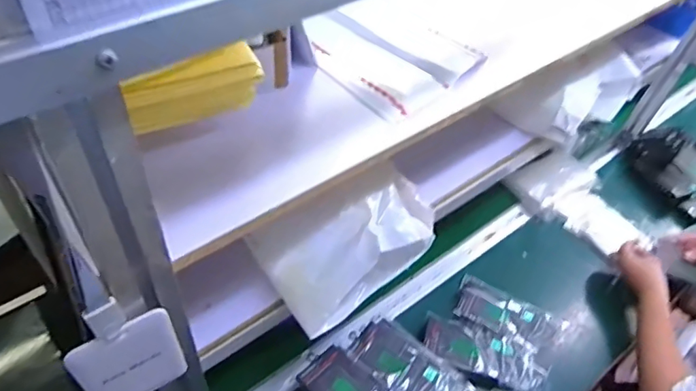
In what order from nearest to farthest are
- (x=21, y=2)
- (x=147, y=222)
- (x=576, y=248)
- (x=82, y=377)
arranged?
(x=21, y=2) → (x=147, y=222) → (x=82, y=377) → (x=576, y=248)

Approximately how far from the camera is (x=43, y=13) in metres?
0.193

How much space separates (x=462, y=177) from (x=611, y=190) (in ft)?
1.811

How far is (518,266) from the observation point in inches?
40.71

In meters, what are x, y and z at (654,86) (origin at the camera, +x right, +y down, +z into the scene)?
(0.680, -0.242, 1.180)

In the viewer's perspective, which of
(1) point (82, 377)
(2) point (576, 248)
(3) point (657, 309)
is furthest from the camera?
(2) point (576, 248)

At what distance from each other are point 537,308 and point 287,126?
2.103ft

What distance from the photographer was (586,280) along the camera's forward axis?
100.2 cm

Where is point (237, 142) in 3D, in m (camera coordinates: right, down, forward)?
(-0.109, -0.052, 0.519)

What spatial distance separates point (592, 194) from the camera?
1.151 m

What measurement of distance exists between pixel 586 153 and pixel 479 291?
1.671 feet

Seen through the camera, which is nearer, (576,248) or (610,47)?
(610,47)

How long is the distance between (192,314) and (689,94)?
4.689 ft

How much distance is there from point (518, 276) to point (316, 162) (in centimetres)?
64.1

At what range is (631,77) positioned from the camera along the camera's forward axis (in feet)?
3.055

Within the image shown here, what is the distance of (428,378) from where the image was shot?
0.789 metres

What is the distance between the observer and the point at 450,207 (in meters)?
0.873

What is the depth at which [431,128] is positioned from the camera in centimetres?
56.5

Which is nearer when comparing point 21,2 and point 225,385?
point 21,2

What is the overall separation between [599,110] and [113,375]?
89.7 centimetres

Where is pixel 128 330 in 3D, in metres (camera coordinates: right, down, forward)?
(-0.148, 0.091, 0.353)

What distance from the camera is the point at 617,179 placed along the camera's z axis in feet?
4.009

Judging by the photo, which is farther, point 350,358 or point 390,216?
point 350,358
